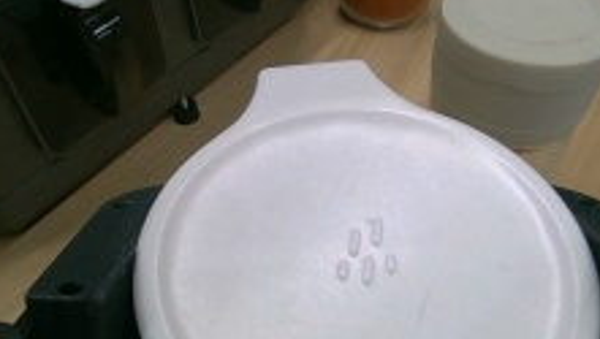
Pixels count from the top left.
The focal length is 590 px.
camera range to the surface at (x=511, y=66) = 217 mm
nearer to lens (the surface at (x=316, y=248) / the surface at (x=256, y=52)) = The surface at (x=316, y=248)
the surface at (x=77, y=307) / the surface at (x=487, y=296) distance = 51 mm
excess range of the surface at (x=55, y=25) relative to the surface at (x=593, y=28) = 44 mm
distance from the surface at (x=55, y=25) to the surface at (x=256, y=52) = 187 mm
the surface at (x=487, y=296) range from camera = 76 mm
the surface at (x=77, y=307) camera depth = 68 mm
